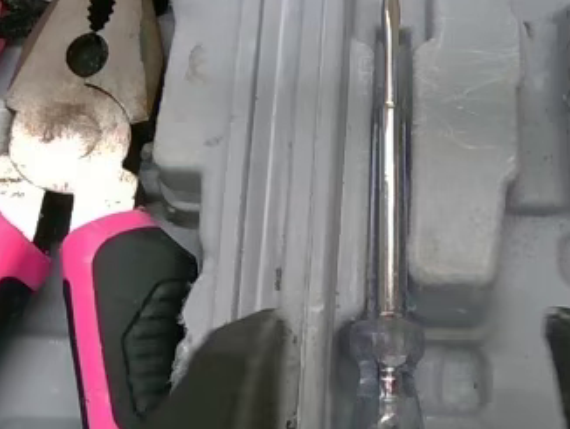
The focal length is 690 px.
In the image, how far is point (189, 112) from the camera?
12.5 centimetres

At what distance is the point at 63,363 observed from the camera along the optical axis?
0.12 m

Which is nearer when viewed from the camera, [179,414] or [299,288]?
[179,414]

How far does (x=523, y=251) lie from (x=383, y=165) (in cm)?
3.1

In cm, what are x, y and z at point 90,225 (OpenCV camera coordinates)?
(-3.2, 0.2, 11.7)

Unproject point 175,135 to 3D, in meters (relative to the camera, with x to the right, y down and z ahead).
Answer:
(-0.019, -0.013, 0.124)

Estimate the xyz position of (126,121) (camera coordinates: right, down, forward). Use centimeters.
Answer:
(-2.8, -1.6, 12.7)

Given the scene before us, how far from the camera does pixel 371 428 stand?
10.8 centimetres

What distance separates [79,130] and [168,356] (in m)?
0.04

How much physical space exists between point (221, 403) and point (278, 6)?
0.264 feet

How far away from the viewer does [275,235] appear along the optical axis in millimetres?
115

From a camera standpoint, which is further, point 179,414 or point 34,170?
point 34,170

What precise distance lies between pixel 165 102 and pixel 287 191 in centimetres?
2.9

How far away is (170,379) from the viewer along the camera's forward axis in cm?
11.0

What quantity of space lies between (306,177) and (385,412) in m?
0.04

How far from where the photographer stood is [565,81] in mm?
130

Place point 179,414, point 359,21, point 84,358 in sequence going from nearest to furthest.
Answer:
point 179,414 → point 84,358 → point 359,21

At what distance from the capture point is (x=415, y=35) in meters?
0.13

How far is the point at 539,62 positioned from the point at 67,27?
90 mm

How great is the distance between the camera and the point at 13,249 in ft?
0.38

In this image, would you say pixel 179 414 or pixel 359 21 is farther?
pixel 359 21

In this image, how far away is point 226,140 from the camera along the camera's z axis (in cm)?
12.2

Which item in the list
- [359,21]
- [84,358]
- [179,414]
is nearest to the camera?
[179,414]
